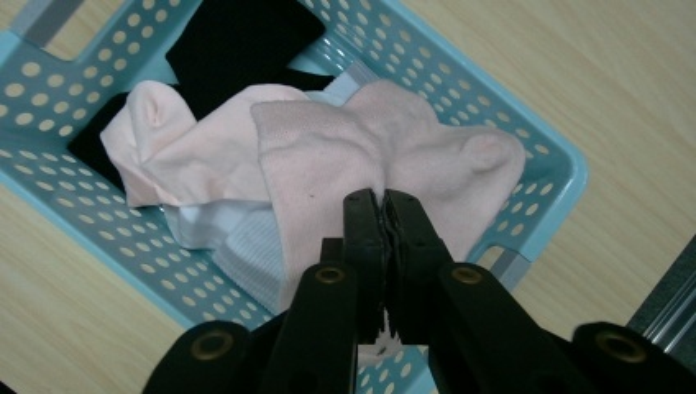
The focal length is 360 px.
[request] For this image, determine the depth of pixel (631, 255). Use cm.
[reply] 28.1 centimeters
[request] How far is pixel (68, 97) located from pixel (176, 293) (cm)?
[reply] 15.1 centimeters
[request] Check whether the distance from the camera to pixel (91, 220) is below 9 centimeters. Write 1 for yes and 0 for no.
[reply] 0
